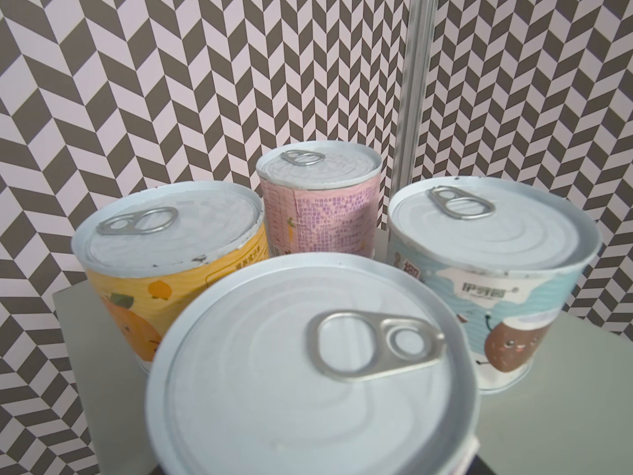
Hand frame: the pink-labelled can at 321,178's up/down offset from the tool axis?
1: up by 5.9cm
2: down by 5.9cm

1

Compute the lateral displacement of the pink-labelled can at 321,178 from the center of the fingertips.

Right by 0.7cm

How far ahead of the fingertips is the pink-labelled can at 321,178, measured along the gripper's pointing direction?
1: 10.2cm
2: 6.0cm

1

